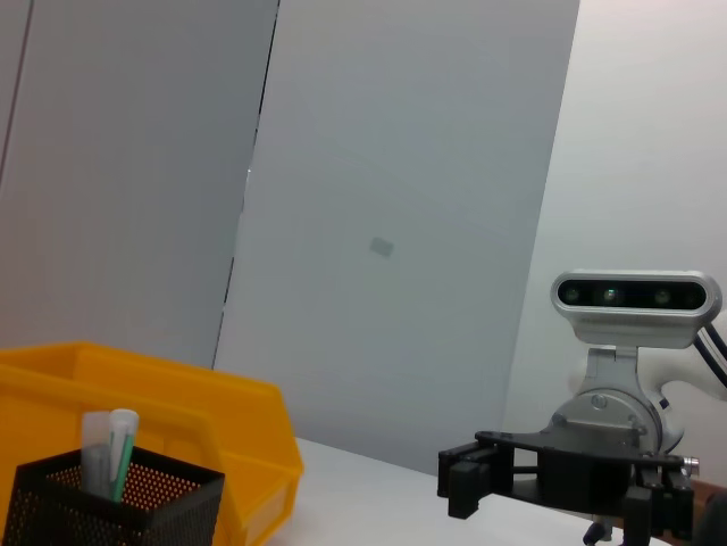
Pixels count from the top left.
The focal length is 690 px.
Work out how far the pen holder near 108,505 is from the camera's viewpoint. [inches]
11.9
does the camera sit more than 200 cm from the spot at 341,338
nope
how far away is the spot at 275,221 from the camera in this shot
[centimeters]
95.3
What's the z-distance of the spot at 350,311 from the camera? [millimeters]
947
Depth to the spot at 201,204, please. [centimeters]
85.4
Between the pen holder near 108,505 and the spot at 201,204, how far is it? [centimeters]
58.9
